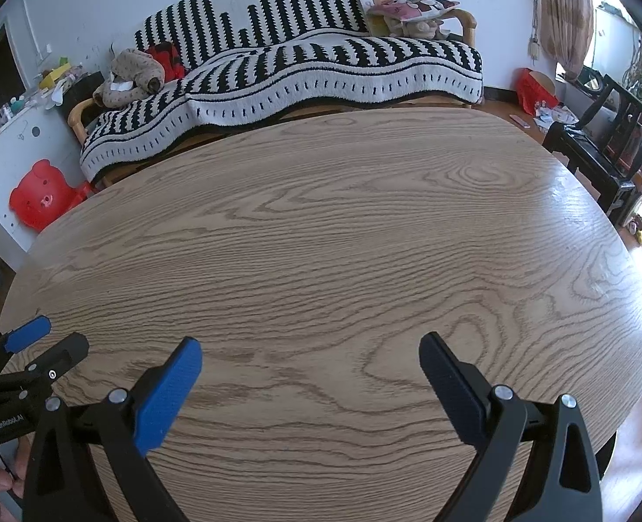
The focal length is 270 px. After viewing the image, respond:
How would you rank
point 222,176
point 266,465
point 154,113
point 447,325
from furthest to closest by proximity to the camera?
point 154,113, point 222,176, point 447,325, point 266,465

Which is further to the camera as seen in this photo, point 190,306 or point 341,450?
point 190,306

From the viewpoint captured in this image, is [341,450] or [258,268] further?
[258,268]

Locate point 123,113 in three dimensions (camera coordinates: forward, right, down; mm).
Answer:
(734, -781, -596)

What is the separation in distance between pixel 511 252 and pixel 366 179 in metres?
0.171

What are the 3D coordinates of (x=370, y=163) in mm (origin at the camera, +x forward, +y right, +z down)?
(302, 59, -116)

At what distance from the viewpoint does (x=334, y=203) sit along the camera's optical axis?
26.9 centimetres

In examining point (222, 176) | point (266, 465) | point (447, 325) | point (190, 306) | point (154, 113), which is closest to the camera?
point (266, 465)

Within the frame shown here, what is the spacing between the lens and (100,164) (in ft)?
2.583

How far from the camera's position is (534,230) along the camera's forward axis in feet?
0.701

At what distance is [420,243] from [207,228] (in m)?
0.220

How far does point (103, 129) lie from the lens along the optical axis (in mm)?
731

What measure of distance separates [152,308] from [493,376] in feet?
0.980

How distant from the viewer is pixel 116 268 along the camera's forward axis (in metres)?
0.266

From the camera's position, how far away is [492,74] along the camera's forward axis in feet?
4.198

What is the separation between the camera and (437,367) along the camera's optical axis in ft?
0.288

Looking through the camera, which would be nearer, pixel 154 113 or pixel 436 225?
pixel 436 225

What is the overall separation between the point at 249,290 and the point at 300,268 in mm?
48

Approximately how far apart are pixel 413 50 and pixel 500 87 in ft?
4.518

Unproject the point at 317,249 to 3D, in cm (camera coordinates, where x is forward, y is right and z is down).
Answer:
(23.7, -0.3, -1.0)

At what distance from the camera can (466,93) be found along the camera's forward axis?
0.751m

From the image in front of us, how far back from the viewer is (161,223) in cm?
29.9

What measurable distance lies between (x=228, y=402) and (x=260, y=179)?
0.253 m
